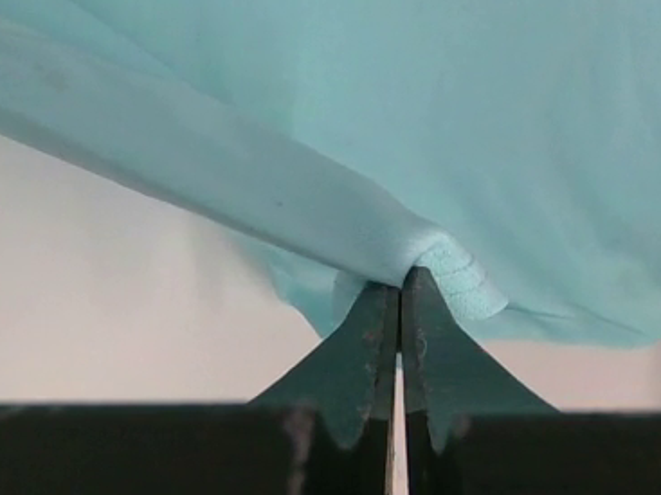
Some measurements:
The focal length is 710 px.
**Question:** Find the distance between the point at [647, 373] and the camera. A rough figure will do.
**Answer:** 47 cm

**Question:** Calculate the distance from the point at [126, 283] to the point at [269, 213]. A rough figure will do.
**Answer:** 15 cm

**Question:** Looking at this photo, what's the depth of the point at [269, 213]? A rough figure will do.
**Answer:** 16 cm

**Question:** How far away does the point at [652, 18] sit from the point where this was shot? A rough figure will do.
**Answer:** 41 cm

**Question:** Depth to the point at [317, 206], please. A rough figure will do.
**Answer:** 16 cm

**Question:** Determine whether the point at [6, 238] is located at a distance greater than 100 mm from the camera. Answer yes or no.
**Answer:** yes

